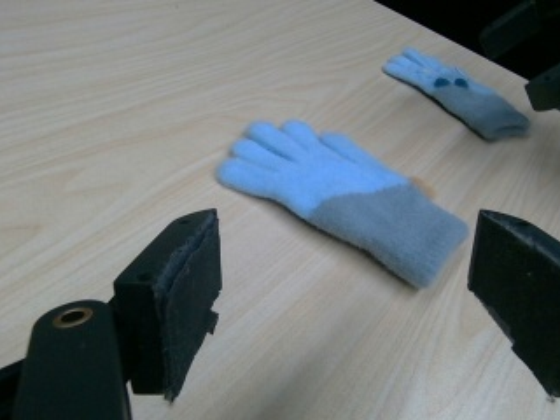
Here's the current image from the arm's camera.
Does pixel <97, 324> lie beyond 3 centimeters of the camera? Answer: yes
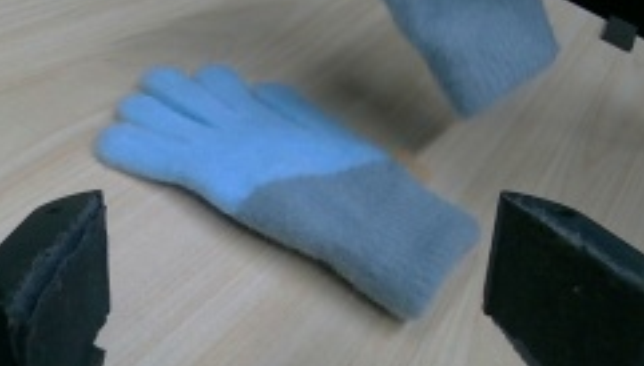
Does pixel <38, 225> lie beyond 4 centimeters of the camera? Answer: yes
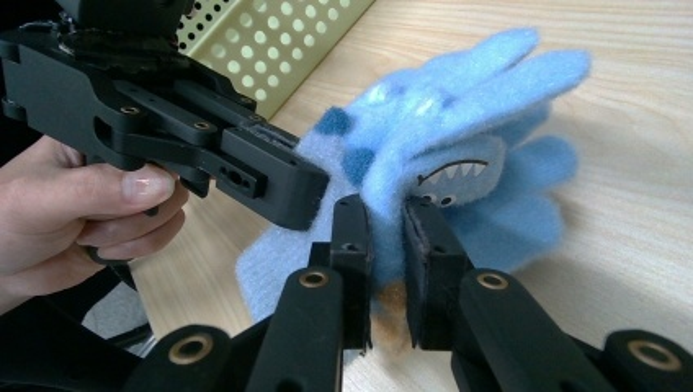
Does pixel <214, 49> lie beyond 13 centimeters of the camera? Answer: yes
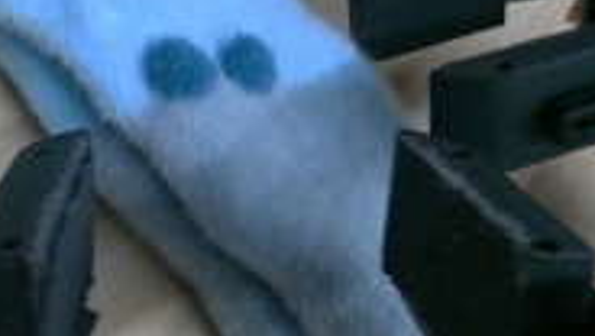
Does pixel <454, 224> lie beyond 3.9 centimeters of the camera? Answer: yes
